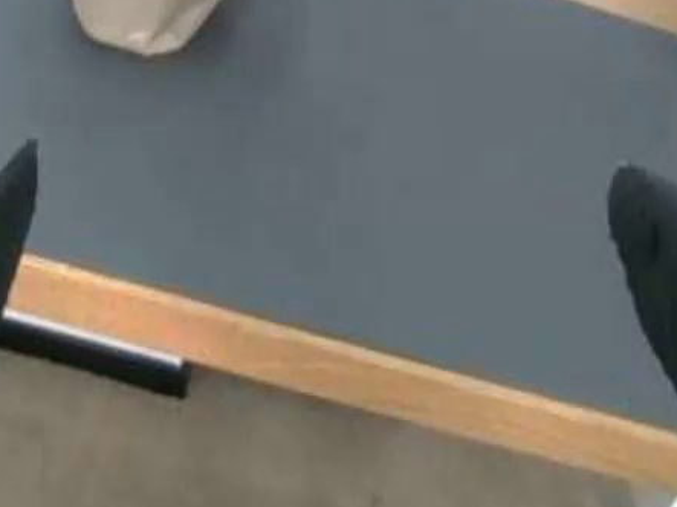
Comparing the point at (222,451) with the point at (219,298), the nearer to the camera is the point at (219,298).
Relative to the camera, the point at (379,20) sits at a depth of 52 cm.
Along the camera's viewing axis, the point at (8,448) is 114 cm out.
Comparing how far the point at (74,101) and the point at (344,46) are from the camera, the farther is the point at (344,46).
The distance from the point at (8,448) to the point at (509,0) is 93 cm.
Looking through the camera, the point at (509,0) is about 61 cm away.
